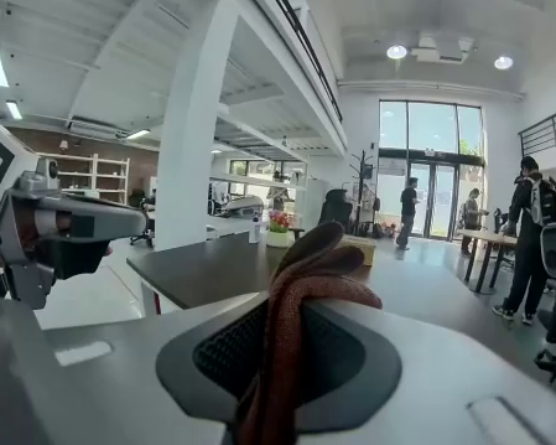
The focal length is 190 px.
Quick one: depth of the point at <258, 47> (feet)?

4.2 feet

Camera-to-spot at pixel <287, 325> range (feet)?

0.3 feet

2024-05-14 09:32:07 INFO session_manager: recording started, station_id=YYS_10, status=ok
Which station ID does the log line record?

YYS_10

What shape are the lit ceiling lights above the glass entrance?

Round

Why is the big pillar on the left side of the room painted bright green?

The pillar is actually white, not green.

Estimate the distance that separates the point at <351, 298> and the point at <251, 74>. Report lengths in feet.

9.4 feet

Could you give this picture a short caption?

A robot's-eye view of a bright, high-ceilinged workspace with people near a tall glass entrance.

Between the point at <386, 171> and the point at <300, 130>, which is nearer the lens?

the point at <300, 130>

